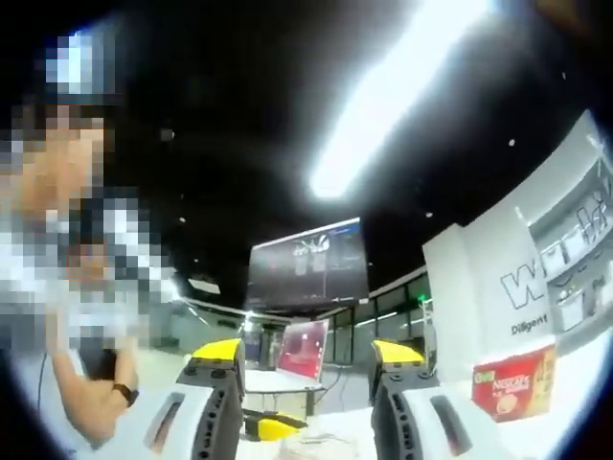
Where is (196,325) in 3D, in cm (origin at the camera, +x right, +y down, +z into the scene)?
(-316.2, 220.9, 487.3)

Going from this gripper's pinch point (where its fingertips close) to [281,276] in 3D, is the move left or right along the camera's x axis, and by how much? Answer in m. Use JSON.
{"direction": "left", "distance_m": 0.126}

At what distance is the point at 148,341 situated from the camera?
381.1cm

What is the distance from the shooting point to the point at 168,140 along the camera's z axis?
1.653 metres

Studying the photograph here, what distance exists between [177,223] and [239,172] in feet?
5.271

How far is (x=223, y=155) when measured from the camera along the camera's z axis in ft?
6.294

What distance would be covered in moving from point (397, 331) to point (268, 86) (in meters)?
4.352

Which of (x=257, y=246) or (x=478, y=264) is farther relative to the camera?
(x=478, y=264)

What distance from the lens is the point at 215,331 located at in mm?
5074

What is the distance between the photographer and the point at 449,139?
144.6cm

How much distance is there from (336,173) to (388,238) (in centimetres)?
147.3

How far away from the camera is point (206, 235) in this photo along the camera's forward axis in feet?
10.006

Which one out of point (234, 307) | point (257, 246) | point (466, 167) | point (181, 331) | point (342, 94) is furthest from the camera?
point (234, 307)

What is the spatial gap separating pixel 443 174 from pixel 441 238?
104.9cm

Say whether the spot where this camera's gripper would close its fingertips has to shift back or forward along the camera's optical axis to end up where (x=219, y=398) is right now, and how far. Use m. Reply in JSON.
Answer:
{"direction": "back", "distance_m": 0.073}

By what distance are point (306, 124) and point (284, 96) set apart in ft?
1.113

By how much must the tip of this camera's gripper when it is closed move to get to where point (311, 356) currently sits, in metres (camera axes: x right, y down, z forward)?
(0.004, 0.331, 0.526)

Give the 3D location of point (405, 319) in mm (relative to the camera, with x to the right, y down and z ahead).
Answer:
(1908, 1392, 3445)

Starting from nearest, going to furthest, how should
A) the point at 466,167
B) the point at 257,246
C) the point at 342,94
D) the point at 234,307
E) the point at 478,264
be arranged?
the point at 257,246, the point at 342,94, the point at 466,167, the point at 478,264, the point at 234,307

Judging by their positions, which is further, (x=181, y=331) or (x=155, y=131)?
(x=181, y=331)

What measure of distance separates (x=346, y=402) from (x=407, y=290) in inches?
99.24

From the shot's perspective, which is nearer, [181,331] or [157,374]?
[157,374]

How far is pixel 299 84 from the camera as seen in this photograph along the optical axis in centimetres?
129.5

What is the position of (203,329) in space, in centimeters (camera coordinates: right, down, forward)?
(-297.2, 231.9, 492.0)

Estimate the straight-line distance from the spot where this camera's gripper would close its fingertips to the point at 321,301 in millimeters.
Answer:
615

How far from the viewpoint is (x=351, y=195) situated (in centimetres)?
226.7

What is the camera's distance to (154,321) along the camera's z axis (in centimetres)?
418.9
